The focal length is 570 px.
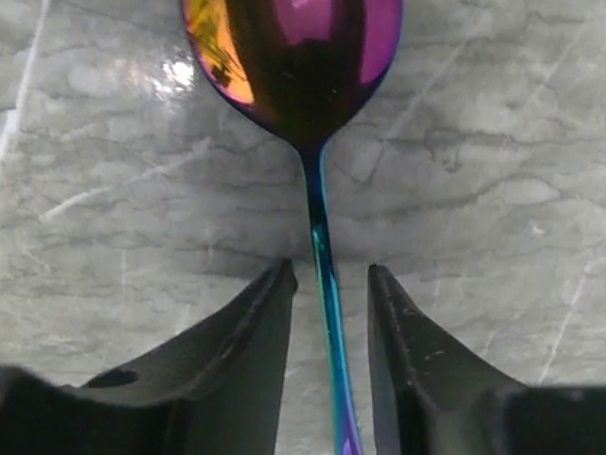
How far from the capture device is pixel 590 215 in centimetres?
14.4

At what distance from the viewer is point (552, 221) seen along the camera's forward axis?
14.5 cm

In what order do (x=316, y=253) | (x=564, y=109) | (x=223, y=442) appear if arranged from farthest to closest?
(x=316, y=253) → (x=564, y=109) → (x=223, y=442)

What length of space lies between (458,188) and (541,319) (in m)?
0.058

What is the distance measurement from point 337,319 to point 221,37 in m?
0.085

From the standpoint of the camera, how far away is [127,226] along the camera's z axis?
0.142 m

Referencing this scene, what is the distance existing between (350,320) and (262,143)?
0.062 m

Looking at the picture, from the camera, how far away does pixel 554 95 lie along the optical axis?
12.3cm

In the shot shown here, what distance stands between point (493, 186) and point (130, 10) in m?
0.091

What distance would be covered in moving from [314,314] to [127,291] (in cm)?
5.1

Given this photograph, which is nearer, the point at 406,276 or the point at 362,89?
the point at 362,89

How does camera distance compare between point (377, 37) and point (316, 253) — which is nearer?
point (377, 37)

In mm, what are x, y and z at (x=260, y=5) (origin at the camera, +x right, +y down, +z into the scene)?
(-7, -39, 100)

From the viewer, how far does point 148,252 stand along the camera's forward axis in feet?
0.482

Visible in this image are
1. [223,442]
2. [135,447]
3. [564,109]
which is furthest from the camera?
[564,109]

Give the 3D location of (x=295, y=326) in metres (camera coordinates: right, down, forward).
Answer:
(-0.002, 0.028, 0.164)

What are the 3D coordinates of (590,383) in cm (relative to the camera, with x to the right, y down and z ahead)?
(9.7, 5.3, 18.6)

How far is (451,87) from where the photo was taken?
0.122 m

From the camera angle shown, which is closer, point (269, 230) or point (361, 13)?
point (361, 13)

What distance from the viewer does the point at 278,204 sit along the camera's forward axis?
13.9cm

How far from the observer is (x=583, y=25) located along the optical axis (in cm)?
11.4

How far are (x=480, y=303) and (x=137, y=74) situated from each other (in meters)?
0.109

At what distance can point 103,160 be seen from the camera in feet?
0.430
